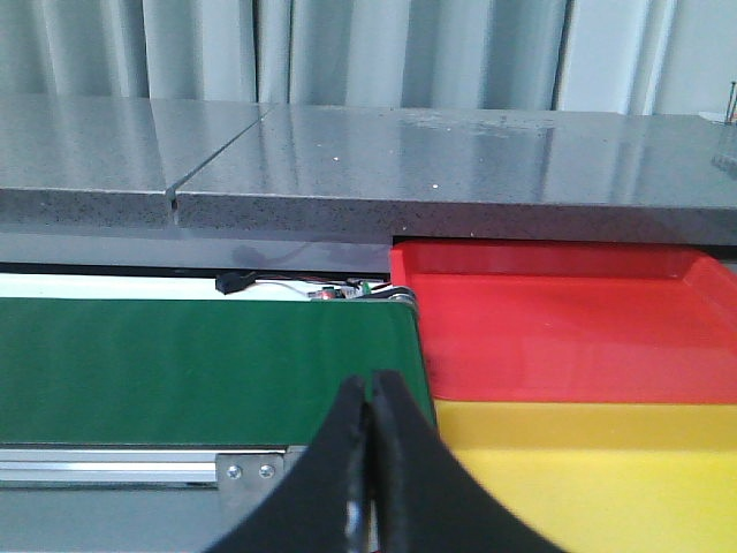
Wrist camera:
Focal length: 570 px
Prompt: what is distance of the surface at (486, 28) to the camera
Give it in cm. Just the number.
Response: 109.7

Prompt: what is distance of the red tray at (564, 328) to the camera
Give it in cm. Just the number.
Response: 51.2

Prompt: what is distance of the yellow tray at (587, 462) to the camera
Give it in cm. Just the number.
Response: 36.6

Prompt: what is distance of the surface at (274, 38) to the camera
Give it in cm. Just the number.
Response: 109.4

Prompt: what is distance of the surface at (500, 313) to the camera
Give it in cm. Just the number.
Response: 53.4

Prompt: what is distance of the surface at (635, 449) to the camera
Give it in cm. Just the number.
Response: 37.4

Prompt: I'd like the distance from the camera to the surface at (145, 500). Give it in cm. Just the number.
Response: 29.2

